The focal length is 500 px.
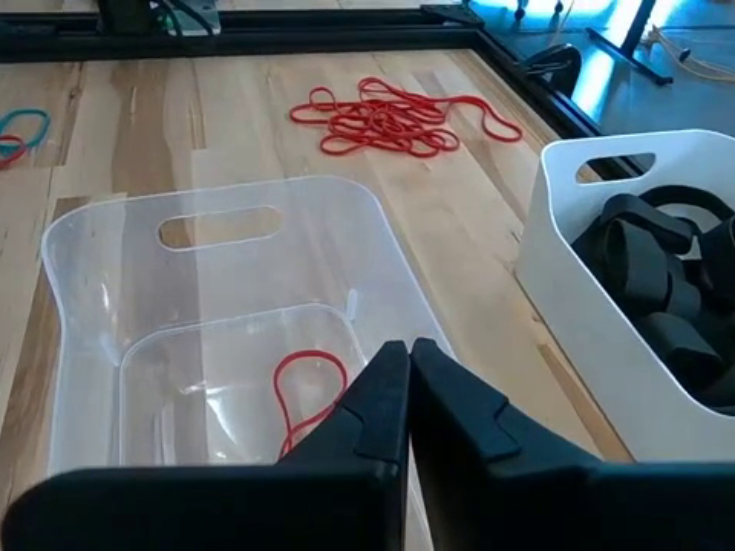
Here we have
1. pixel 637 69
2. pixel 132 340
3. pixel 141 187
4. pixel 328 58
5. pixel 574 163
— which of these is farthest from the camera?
pixel 637 69

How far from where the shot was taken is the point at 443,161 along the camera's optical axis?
1.320 feet

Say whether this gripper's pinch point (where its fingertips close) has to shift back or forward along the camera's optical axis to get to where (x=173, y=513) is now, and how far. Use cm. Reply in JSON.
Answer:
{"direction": "back", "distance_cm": 7.5}

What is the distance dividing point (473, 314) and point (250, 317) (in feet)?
0.42

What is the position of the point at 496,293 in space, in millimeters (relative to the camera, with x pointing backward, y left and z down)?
(-304, -79, 11)

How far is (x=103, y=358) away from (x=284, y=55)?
0.39 metres

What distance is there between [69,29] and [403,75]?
33.4 cm

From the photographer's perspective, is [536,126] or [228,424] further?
[536,126]

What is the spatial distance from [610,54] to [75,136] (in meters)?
3.44

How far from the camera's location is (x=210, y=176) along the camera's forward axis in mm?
362

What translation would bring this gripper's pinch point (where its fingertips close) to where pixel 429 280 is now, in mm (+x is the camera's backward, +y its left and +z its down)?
(-197, -28, -15)

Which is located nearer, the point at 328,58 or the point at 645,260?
the point at 645,260

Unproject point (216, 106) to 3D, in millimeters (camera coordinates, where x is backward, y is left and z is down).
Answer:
(-433, 132, -148)

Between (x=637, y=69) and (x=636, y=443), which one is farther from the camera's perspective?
(x=637, y=69)

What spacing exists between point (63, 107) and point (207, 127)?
124mm

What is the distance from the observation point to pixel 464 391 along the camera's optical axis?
0.08 metres

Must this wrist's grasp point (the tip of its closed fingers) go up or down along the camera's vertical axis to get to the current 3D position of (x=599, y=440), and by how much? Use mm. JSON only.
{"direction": "down", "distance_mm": 61}

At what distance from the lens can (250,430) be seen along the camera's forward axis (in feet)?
0.75

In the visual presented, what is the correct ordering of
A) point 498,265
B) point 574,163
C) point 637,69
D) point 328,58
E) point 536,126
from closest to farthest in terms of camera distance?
point 574,163
point 498,265
point 536,126
point 328,58
point 637,69

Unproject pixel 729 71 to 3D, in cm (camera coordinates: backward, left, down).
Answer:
(-299.1, -219.7, -124.1)

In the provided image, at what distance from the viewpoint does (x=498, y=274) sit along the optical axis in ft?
1.04

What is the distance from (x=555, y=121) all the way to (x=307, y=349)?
33.7 centimetres

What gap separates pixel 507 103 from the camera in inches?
19.04

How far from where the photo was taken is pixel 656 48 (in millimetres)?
3210

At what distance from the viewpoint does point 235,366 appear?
0.25 meters

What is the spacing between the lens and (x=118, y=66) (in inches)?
18.52

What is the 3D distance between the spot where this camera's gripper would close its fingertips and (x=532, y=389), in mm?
170
